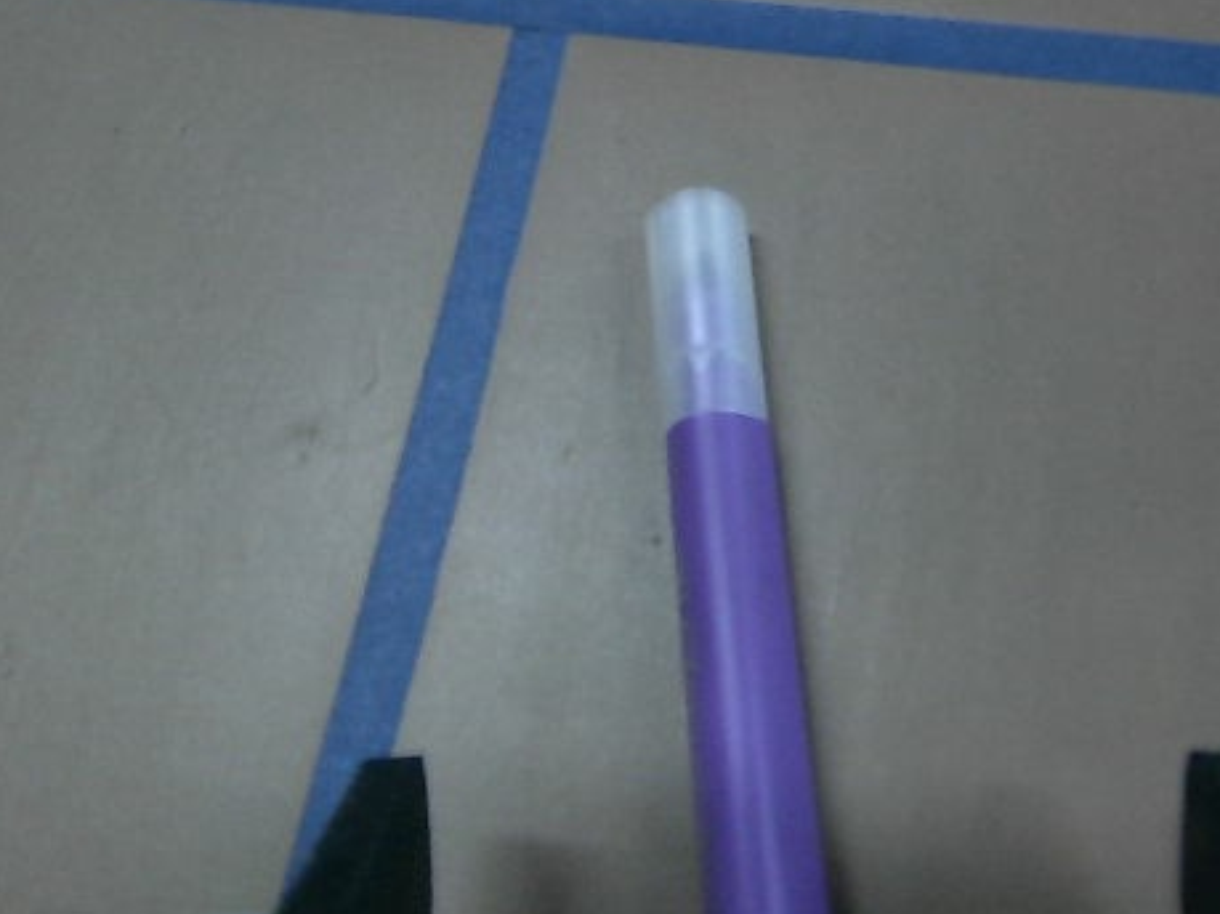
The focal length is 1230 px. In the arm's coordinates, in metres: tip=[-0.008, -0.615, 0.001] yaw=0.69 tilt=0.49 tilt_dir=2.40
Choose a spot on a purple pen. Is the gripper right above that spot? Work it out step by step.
Purple pen: pixel (758, 824)
Spot straight below the gripper: (811, 765)
Offset right in the picture ≈ -0.007 m
Offset up in the picture ≈ -0.007 m
Picture right, in the arm's axes = (cos(yaw), sin(yaw)) = (cos(0.69), sin(0.69)) = (0.771, 0.637)
Picture up, in the arm's axes = (-sin(yaw), cos(yaw)) = (-0.637, 0.771)
Move = offset right · picture right + offset up · picture up = -0.007 · (0.771, 0.637) + (-0.007) · (-0.637, 0.771) = (-0.001, -0.010) m
Goal = tip + move = (-0.008, -0.615) + (-0.001, -0.010) = (-0.009, -0.625) m
Distance to move = √((-0.001)² + (-0.010)²) = 0.010 m
Lined up (within 0.02 m)? 0.010 < 0.02, so yes
